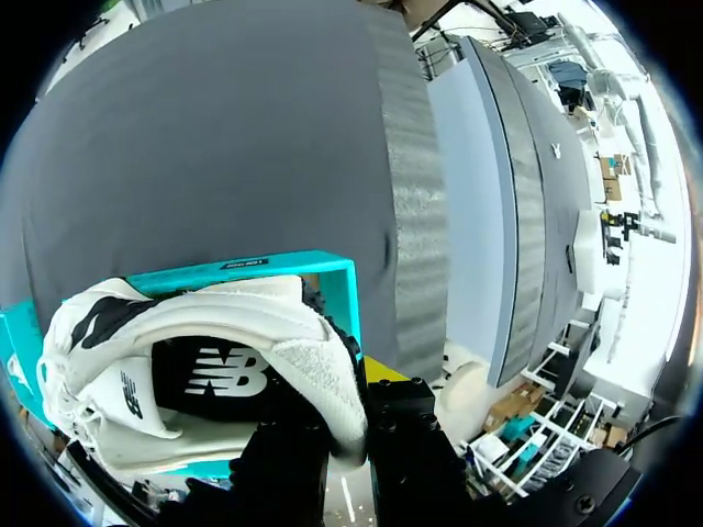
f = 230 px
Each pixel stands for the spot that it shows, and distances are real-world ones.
The Euclidean distance from point <486, 149> to point <349, 172> measures 53.2 centimetres.
The estimated depth of point <486, 149> from the camera is 56.7 centimetres.
Point <466, 116> lies at roughly 59.2 centimetres from the camera.
Point <466, 116> and point <494, 312> are 66.9 centimetres apart.
The estimated depth of point <382, 254> from the camera is 38.2 centimetres.
Point <397, 259> lies at roughly 39.3 centimetres from the camera.
